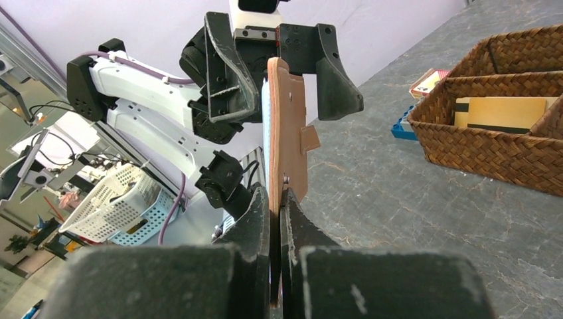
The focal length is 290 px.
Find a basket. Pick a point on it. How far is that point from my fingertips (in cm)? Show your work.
Where the fingertips would meet: at (277, 192), depth ≈ 15.0 cm
Basket: at (110, 209), depth ≈ 79.0 cm
Forward = object depth - fingertip depth = 79.0 - 15.0 = 64.0 cm
Right of the fingertips ≈ -46.8 cm
Down from the fingertips ≈ 12.0 cm
Total distance = √(forward² + right² + down²) = √(64.0² + (-46.8)² + 12.0²) = 80.2 cm
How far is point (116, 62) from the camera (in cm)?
44.0
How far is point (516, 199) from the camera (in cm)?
30.6
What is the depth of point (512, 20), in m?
0.553
